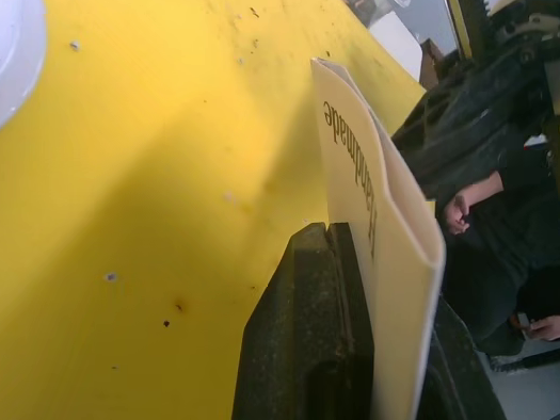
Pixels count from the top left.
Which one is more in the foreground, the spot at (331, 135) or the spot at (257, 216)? the spot at (331, 135)
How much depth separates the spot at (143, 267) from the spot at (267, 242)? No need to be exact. 4 centimetres
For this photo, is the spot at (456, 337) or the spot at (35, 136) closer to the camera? the spot at (456, 337)
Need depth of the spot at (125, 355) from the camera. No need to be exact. 10 centimetres
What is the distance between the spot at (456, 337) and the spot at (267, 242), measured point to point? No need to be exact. 10 centimetres
